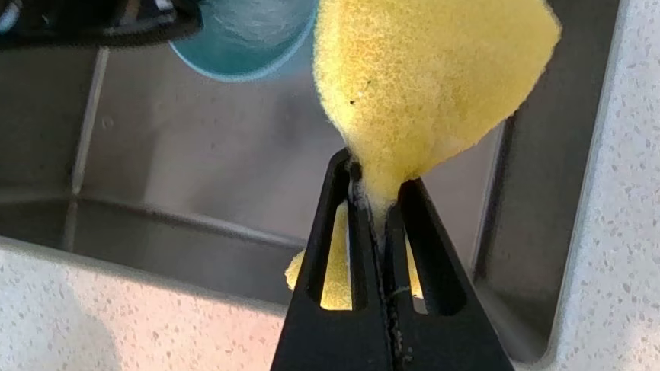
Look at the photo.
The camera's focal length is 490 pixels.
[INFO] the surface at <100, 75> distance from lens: 57.4 centimetres
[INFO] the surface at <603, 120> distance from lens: 33.4 centimetres
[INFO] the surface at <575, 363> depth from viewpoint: 32.3 centimetres
